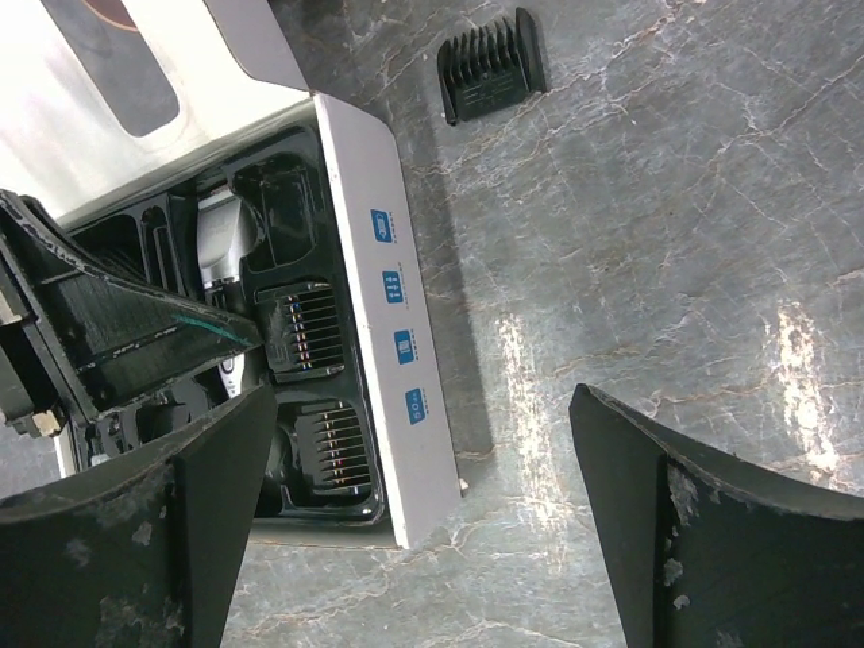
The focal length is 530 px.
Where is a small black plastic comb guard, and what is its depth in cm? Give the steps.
Position in the image: (490, 66)
Opposite edges: (441, 82), (539, 48)
Span in the image = sqrt((539 - 441)^2 + (82 - 48)^2) = 104 px
Physical span: about 4.8 cm
Distance = focal length * physical span / span in the image = 530 * 4.8 / 104 = 24.5 cm
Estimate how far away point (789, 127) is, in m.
0.202
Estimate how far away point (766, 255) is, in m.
0.209
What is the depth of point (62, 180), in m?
0.311
